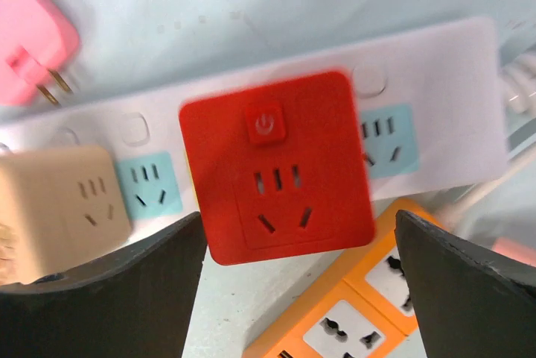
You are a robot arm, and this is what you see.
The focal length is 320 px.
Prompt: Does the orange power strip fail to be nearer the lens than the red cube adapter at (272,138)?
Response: yes

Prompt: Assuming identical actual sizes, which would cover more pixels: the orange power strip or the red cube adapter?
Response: the red cube adapter

